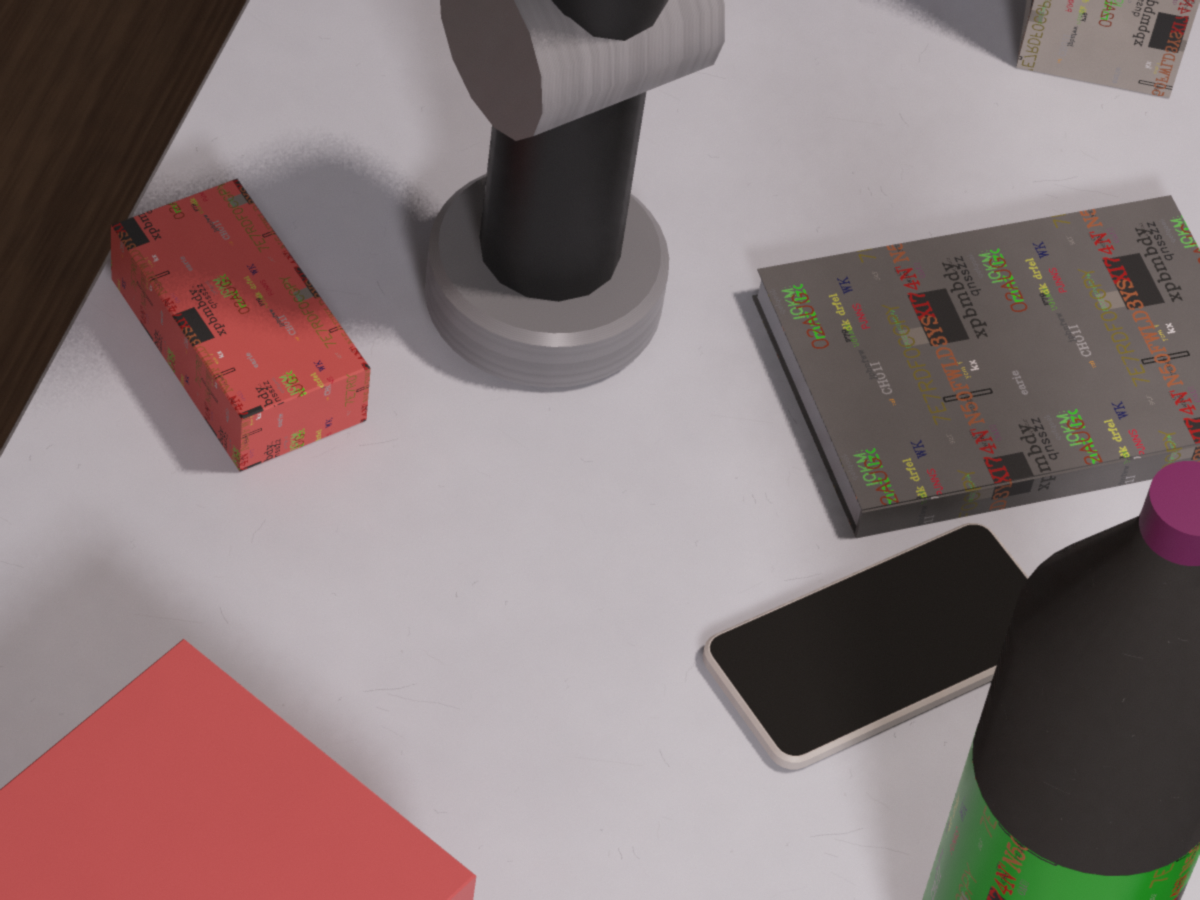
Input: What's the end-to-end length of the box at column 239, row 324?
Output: Roughly 0.12 metres
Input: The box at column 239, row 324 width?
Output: Roughly 0.07 metres
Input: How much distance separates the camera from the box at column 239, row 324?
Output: Roughly 1.56 metres
